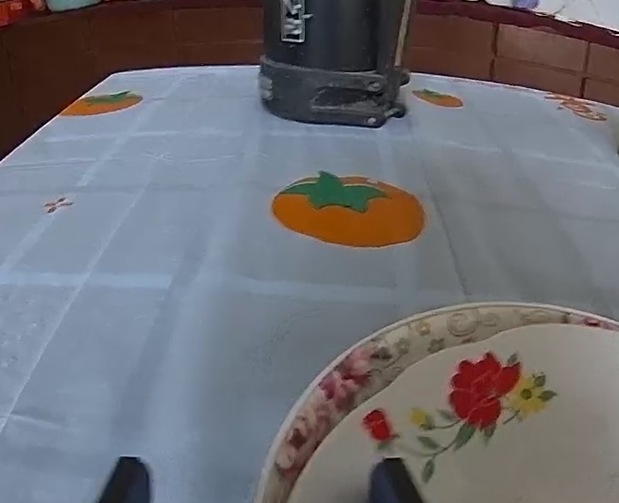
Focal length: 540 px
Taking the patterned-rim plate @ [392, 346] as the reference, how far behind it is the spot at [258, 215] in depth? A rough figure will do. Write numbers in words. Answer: fourteen centimetres
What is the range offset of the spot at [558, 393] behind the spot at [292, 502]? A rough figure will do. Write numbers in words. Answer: four centimetres
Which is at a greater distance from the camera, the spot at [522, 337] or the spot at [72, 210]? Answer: the spot at [72, 210]
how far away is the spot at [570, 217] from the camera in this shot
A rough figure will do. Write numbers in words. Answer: thirty-two centimetres
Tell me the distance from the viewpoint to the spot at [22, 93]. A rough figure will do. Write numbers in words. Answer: two hundred fourteen centimetres
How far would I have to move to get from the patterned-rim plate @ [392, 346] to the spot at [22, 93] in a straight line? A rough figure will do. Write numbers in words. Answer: two hundred fifty centimetres
